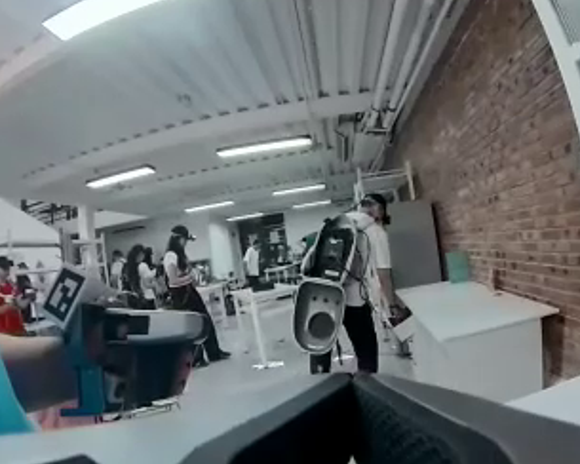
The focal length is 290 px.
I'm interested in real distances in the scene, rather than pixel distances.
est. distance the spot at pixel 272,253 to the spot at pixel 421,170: 2.48 m
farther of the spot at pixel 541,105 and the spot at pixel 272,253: the spot at pixel 272,253
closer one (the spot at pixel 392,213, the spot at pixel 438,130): the spot at pixel 438,130
